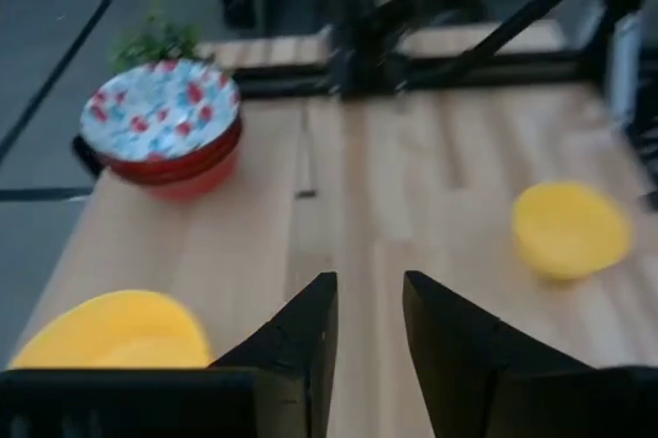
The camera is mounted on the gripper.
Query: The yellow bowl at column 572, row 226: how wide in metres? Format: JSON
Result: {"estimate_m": 0.122}
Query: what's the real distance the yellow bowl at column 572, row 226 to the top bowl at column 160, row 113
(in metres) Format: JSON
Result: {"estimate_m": 0.474}
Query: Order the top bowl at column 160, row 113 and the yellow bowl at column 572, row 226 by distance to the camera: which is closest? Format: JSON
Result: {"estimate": "top bowl"}
